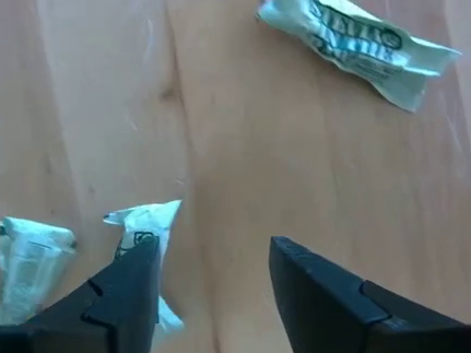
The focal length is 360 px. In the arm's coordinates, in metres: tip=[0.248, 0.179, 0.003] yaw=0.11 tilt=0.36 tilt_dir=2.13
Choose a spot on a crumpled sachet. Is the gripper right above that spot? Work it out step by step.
Crumpled sachet: pixel (153, 213)
Going straight down, the gripper lands at: (225, 248)
Error right in the image ≈ -0.024 m
Error up in the image ≈ 0.012 m
Image right, in the arm's axes = (cos(yaw), sin(yaw)) = (cos(0.11), sin(0.11)) = (0.994, 0.110)
Image up, in the arm's axes = (-sin(yaw), cos(yaw)) = (-0.110, 0.994)
Move = error right · image right + error up · image up = -0.024 · (0.994, 0.110) + 0.012 · (-0.110, 0.994) = (-0.025, 0.009) m
New position = tip + move = (0.248, 0.179) + (-0.025, 0.009) = (0.223, 0.188) m
Distance to move = √((-0.025)² + 0.009²) = 0.027 m
Lined up (within 0.02 m)? 0.027 ≥ 0.02, so no
